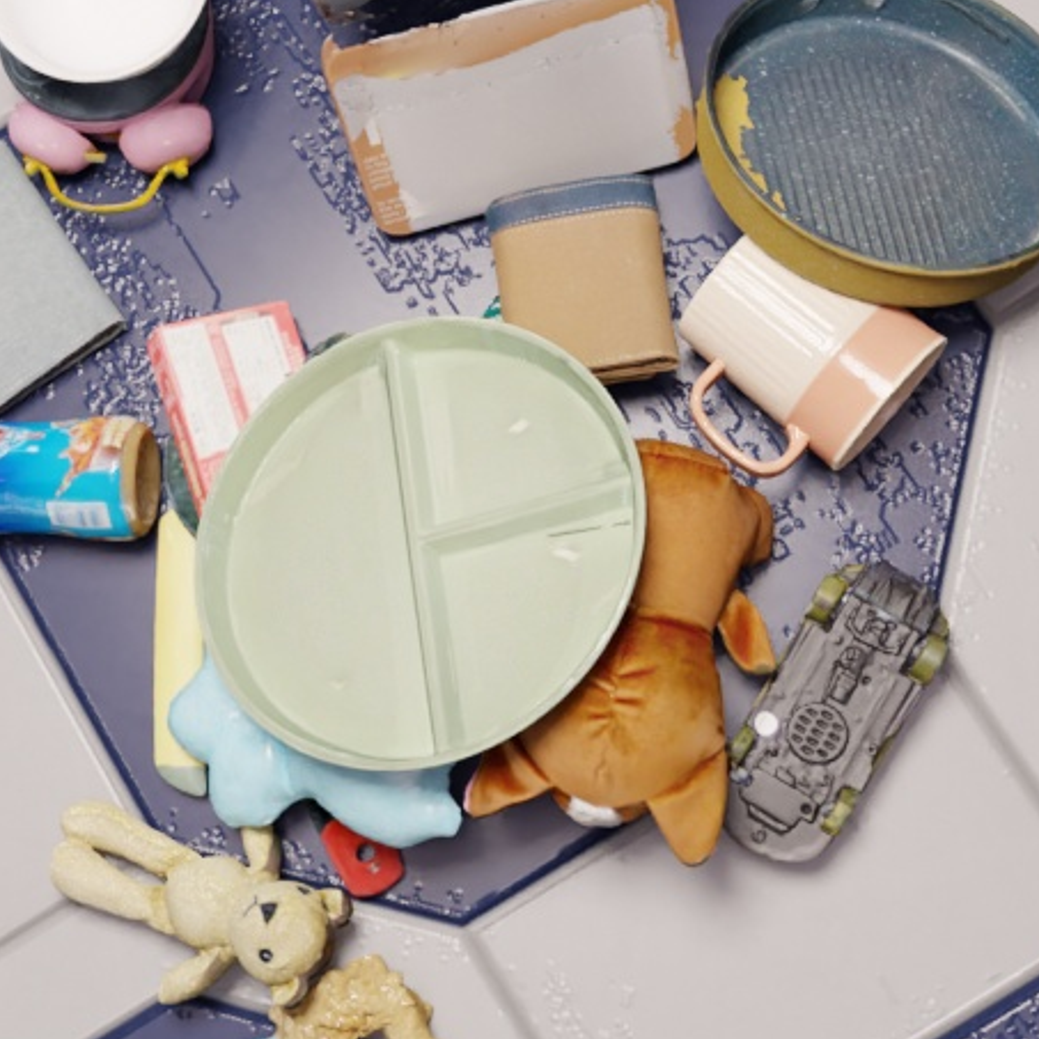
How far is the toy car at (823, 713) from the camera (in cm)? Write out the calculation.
Edges: (908, 576), (752, 852)
Actual span: about 15.5 cm
Span in pixels = sqrt((908 - 752)^2 + (852 - 576)^2) = 317 px
Focal length: about 2100 px
Depth = focal length * actual span / span in pixels = 2100 * 15.5 / 317 = 102.7 cm
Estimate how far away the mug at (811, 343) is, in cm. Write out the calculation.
Edges: (683, 309), (900, 409)
Actual span: about 11.9 cm
Span in pixels = sqrt((900 - 683)^2 + (409 - 309)^2) = 239 px
Depth = focal length * actual span / span in pixels = 2100 * 11.9 / 239 = 104.6 cm
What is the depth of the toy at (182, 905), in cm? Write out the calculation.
Edges: (49, 869), (349, 917)
Actual span: about 15.1 cm
Span in pixels = sqrt((349 - 49)^2 + (917 - 869)^2) = 304 px
Depth = focal length * actual span / span in pixels = 2100 * 15.1 / 304 = 104.3 cm
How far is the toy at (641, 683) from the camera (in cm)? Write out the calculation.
Edges: (697, 448), (576, 821)
Actual span: about 18.9 cm
Span in pixels = sqrt((697 - 576)^2 + (821 - 448)^2) = 392 px
Depth = focal length * actual span / span in pixels = 2100 * 18.9 / 392 = 101.2 cm
